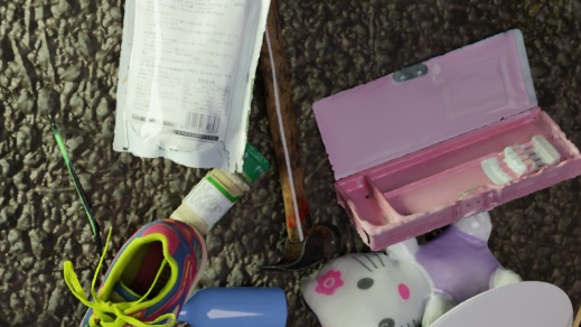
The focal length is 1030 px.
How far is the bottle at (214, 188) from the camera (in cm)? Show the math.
Endpoints: (185, 223), (258, 151)
True size ≈ 10.0 cm
Size in the image = √((258 - 185)² + (223 - 151)²) = 103 px
Depth = focal length × true size / size in the image = 1030 × 10.0 / 103 = 100.0 cm
